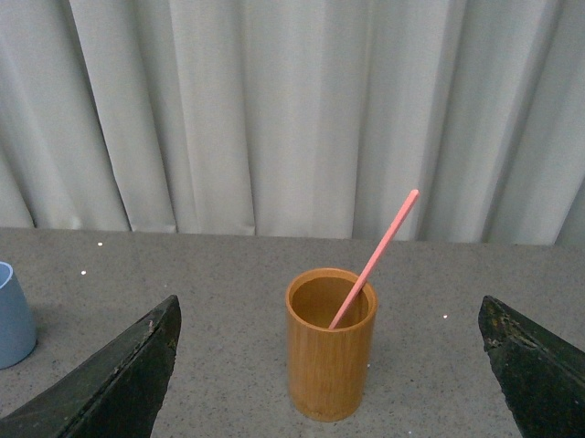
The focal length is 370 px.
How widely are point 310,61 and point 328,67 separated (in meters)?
0.026

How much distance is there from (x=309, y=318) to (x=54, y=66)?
0.497 meters

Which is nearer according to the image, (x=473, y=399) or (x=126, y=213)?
(x=473, y=399)

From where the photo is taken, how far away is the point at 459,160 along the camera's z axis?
59.4 centimetres

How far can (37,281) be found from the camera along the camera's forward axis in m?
0.537

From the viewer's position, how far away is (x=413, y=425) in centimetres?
35.1

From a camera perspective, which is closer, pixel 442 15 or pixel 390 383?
pixel 390 383

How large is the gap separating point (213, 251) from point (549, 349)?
0.554 meters

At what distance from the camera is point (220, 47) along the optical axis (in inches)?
18.85

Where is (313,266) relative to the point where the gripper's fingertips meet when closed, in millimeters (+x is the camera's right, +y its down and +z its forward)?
(23, 45, 462)

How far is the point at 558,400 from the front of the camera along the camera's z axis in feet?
0.241

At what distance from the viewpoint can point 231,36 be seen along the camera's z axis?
1.570 ft

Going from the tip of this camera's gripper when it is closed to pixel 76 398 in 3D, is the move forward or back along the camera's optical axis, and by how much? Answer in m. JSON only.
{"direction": "back", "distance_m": 0.037}

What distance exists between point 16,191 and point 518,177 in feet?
2.887

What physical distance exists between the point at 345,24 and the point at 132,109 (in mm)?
320

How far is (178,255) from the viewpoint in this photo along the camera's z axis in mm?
588

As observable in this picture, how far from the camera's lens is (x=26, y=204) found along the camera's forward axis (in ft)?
2.197

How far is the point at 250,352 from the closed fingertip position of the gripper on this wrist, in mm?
354

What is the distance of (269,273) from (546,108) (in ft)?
1.607

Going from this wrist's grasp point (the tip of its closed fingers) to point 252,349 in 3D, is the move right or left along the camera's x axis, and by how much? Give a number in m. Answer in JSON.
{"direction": "left", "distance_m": 0.055}

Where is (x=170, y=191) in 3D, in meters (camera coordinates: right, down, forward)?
(-0.210, -0.055, 0.624)

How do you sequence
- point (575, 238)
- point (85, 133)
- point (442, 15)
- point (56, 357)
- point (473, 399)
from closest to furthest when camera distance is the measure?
point (473, 399) → point (56, 357) → point (442, 15) → point (85, 133) → point (575, 238)

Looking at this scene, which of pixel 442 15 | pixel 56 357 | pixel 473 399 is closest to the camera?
pixel 473 399

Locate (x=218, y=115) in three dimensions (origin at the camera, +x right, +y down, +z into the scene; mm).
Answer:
(-108, -156, 523)

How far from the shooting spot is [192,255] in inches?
23.16

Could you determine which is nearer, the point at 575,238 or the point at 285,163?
the point at 285,163

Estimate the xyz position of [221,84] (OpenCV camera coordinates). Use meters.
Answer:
(-0.098, -0.193, 0.501)
